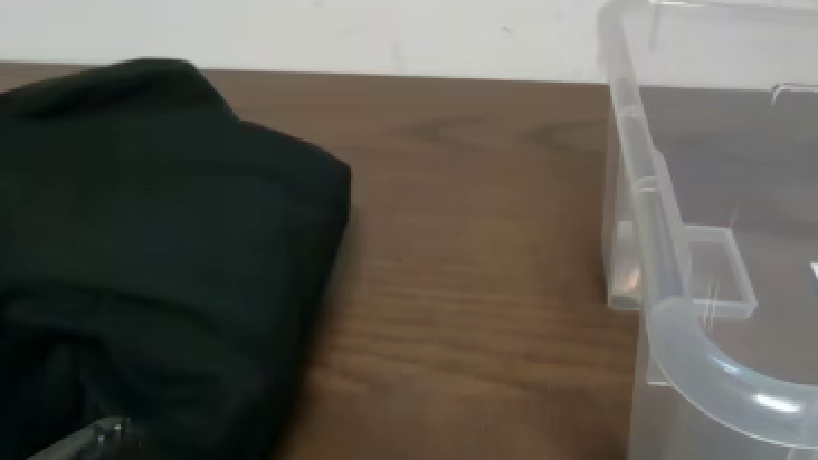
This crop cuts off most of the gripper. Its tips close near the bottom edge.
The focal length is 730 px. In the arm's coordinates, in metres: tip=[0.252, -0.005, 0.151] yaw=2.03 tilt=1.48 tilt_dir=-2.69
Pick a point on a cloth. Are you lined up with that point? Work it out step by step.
Cloth: at (50, 257)
Going straight down, the gripper lands: below the image
Gap right in the image ≈ -0.153 m
Gap up in the image ≈ 0.151 m
Image right, in the arm's axes = (cos(yaw), sin(yaw)) = (cos(2.03), sin(2.03)) = (-0.443, 0.896)
Image up, in the arm's axes = (-sin(yaw), cos(yaw)) = (-0.896, -0.443)
Move = gap right × image right + gap up × image up = -0.153 × (-0.443, 0.896) + 0.151 × (-0.896, -0.443) = (-0.068, -0.204) m
New position = tip + move = (0.252, -0.005) + (-0.068, -0.204) = (0.184, -0.209) m
Distance to move = √((-0.068)² + (-0.204)²) = 0.215 m
Lined up (within 0.02 m)? 0.215 ≥ 0.02, so no
